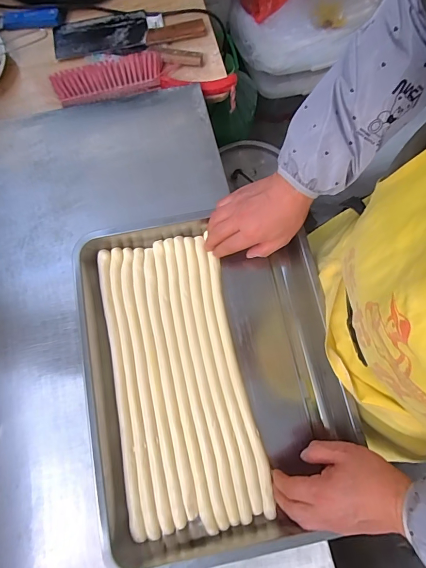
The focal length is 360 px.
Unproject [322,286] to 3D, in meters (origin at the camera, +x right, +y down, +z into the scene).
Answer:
(0.152, 0.003, 0.518)

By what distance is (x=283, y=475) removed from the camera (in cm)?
46.8

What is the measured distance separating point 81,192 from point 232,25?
0.85 metres

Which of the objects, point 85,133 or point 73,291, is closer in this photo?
point 73,291

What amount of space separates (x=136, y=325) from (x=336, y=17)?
3.589ft

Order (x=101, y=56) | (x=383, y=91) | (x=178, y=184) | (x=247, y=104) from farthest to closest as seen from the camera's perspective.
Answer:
(x=247, y=104)
(x=101, y=56)
(x=178, y=184)
(x=383, y=91)

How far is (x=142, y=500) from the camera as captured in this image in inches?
18.83

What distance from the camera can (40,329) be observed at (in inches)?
20.95

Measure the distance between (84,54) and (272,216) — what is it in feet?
1.69

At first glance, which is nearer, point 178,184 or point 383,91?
point 383,91

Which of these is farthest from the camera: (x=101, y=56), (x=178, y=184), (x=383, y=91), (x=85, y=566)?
(x=101, y=56)

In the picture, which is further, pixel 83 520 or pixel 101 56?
pixel 101 56

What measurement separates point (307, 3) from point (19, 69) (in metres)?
0.88

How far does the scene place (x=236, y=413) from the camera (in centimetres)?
53.1

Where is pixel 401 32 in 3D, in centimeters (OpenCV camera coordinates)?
(18.0, -24.3, 34.4)

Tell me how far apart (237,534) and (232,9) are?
1274 millimetres

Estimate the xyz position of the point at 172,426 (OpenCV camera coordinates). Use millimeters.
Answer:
(-56, 195, 514)

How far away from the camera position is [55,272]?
0.55 m

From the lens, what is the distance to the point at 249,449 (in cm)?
51.5

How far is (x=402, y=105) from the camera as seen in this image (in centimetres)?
38.0

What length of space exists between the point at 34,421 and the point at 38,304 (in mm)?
163

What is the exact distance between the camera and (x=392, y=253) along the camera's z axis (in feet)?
0.98

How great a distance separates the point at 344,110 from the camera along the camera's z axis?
1.307ft
